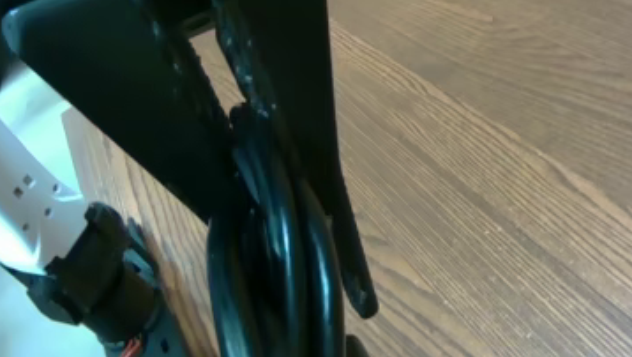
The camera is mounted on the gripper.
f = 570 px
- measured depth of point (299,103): 0.10 m
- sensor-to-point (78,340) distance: 1.77 m
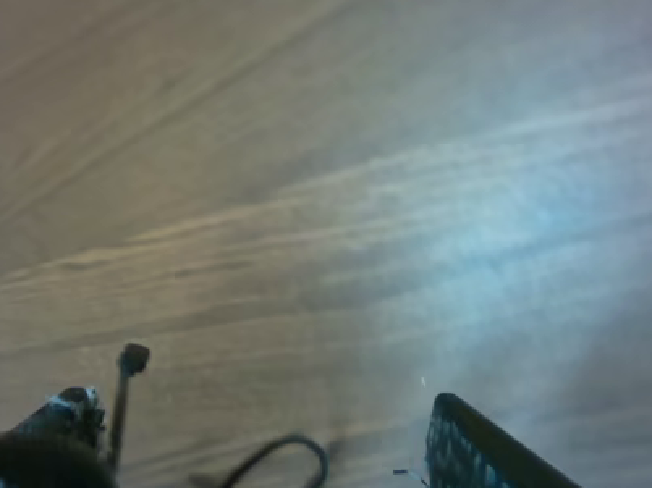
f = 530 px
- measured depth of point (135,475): 0.41 m
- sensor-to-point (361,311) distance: 0.35 m
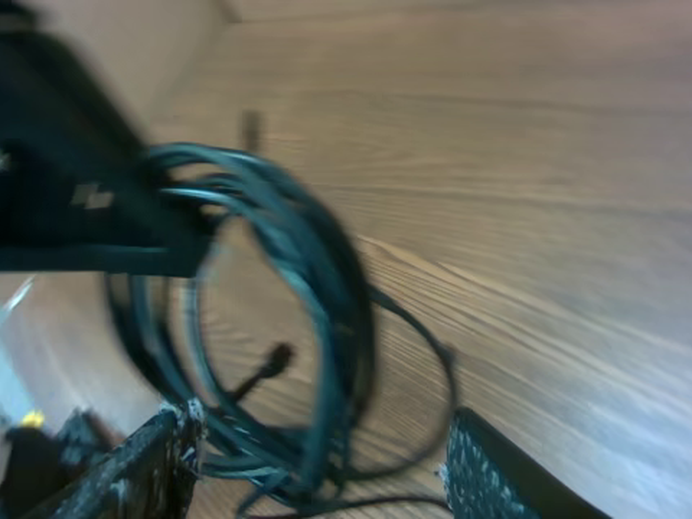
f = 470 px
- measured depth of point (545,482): 0.06 m
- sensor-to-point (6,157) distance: 0.12 m
